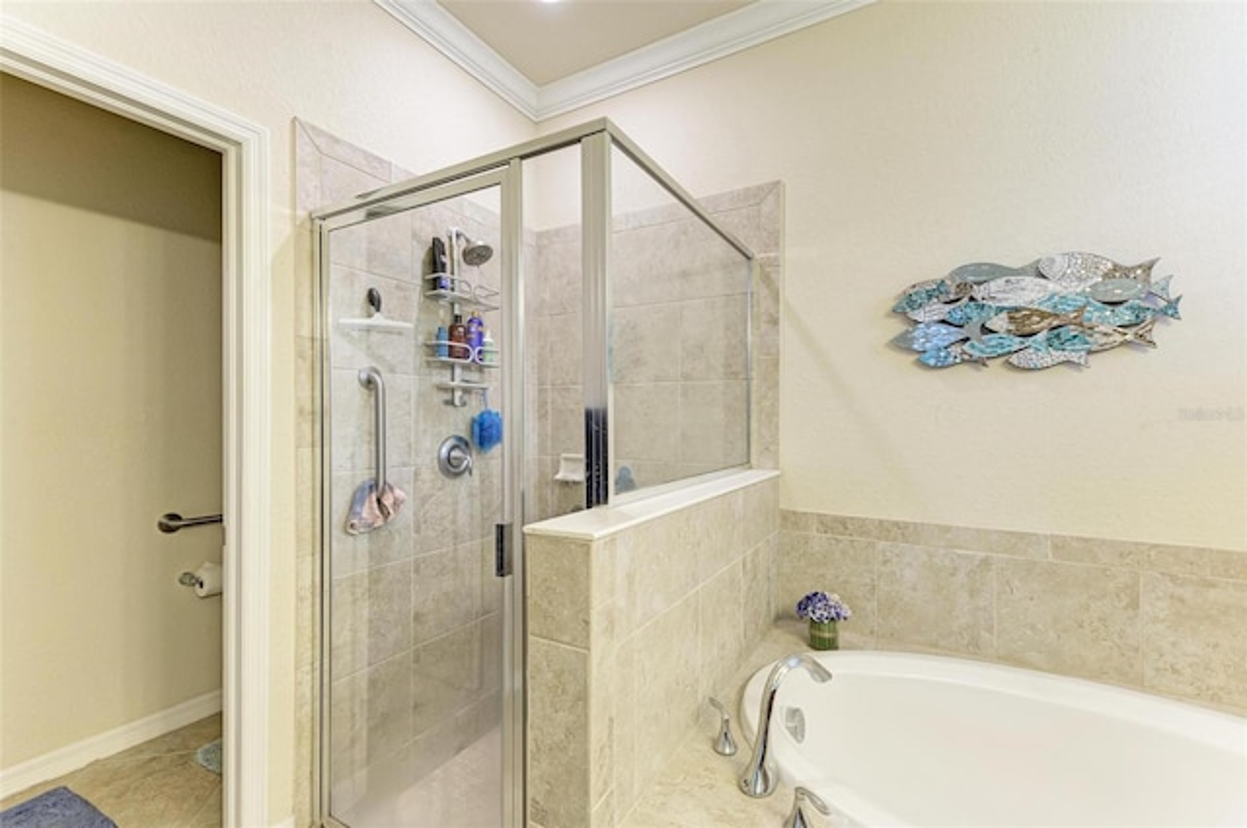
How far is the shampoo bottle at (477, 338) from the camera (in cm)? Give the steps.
Edges: (475, 313), (477, 362)
Real size ≈ 13.7 cm
Size in pixels = √((477 − 475)² + (362 − 313)²) = 49 px
Focal length ≈ 530 px
Distance from the camera = focal length × real size ÷ size in pixels = 530 × 13.7 ÷ 49 = 148.2 cm
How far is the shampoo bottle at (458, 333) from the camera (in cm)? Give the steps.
Edges: (458, 314), (458, 359)
Real size ≈ 12.9 cm
Size in pixels = 359 − 314 = 45 px
Distance from the camera = focal length × real size ÷ size in pixels = 530 × 12.9 ÷ 45 = 151.9 cm
